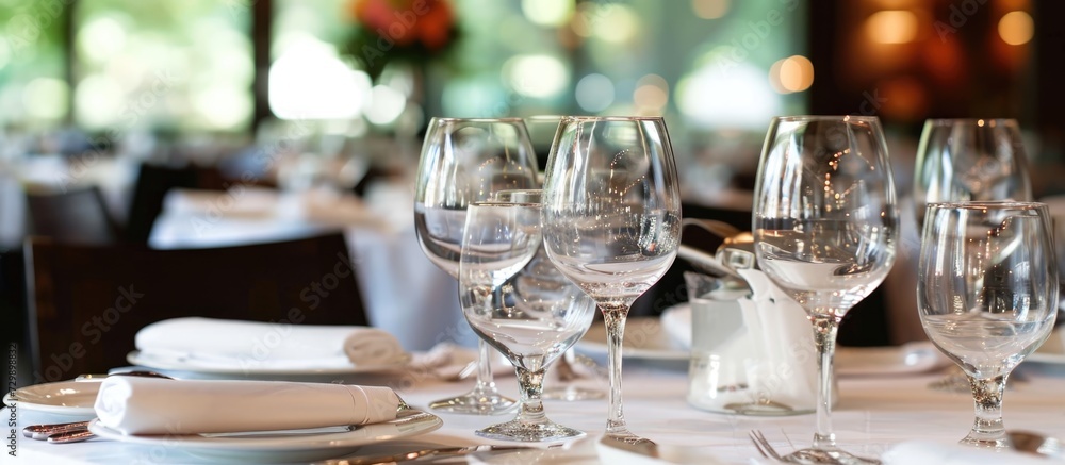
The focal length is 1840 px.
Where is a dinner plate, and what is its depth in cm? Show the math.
Location: (258, 369)
Edges: (126, 359), (403, 367)
Apparent span = √((403 - 126)² + (367 - 359)²) = 277 px
Actual span ≈ 24.5 cm
Depth = focal length × actual span / apparent span = 1840 × 24.5 / 277 = 162.7 cm
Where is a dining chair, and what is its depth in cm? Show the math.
Location: (175, 286)
Edges: (31, 312), (354, 273)
Apparent span = √((354 - 31)² + (312 - 273)²) = 325 px
Actual span ≈ 35.4 cm
Depth = focal length × actual span / apparent span = 1840 × 35.4 / 325 = 200.4 cm
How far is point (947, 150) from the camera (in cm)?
183.1
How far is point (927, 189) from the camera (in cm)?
184.2
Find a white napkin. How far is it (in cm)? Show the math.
Location: (235, 404)
Edges: (95, 407), (397, 404)
Apparent span = √((397 - 95)² + (407 - 404)²) = 302 px
Actual span ≈ 21.5 cm
Depth = focal length × actual span / apparent span = 1840 × 21.5 / 302 = 131.0 cm
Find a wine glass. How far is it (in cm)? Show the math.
Location: (613, 222)
Edges: (610, 117), (617, 439)
Apparent span = √((617 - 610)² + (439 - 117)²) = 322 px
Actual span ≈ 23.9 cm
Depth = focal length × actual span / apparent span = 1840 × 23.9 / 322 = 136.6 cm
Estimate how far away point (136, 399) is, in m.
1.274
